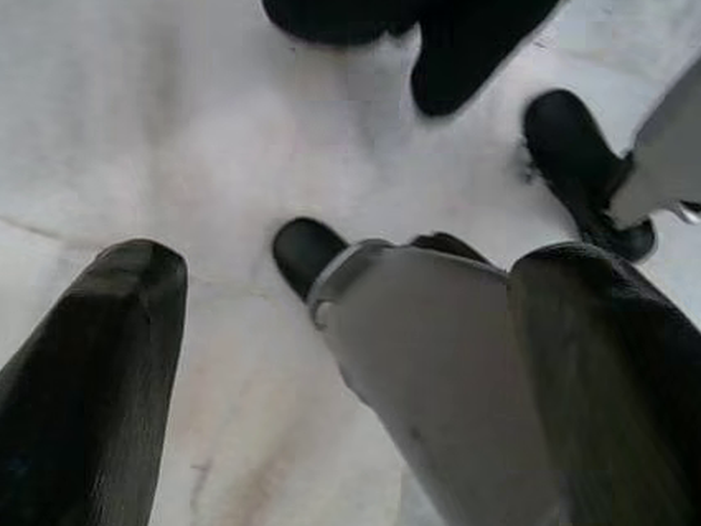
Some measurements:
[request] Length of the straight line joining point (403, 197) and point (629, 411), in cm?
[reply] 60.2 cm
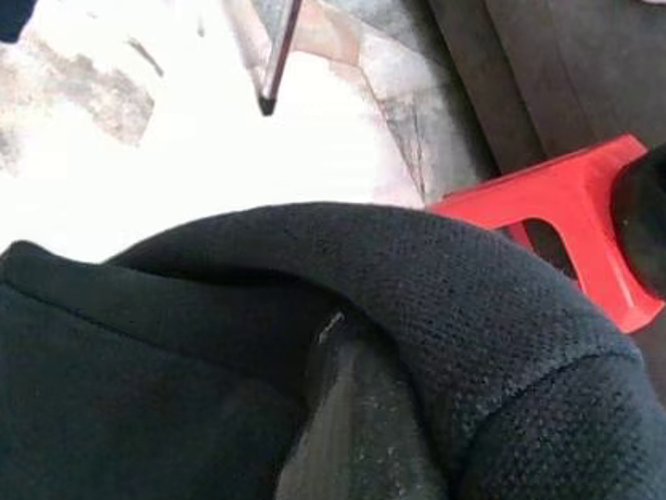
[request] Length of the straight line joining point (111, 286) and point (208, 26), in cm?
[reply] 99.8 cm
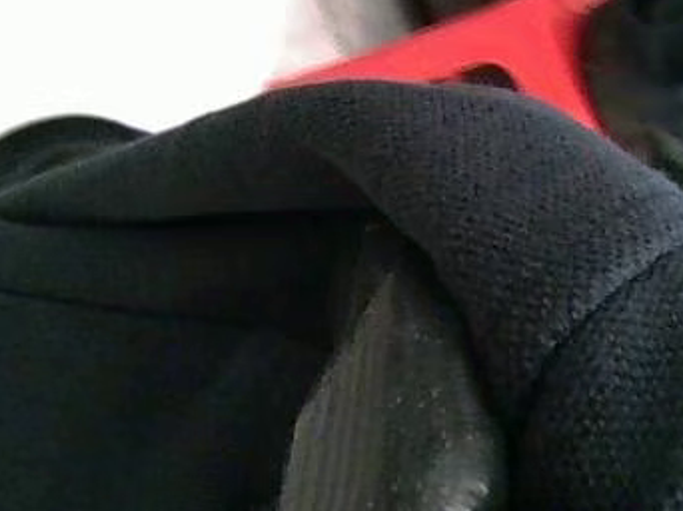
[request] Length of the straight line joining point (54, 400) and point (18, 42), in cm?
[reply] 85.1 cm
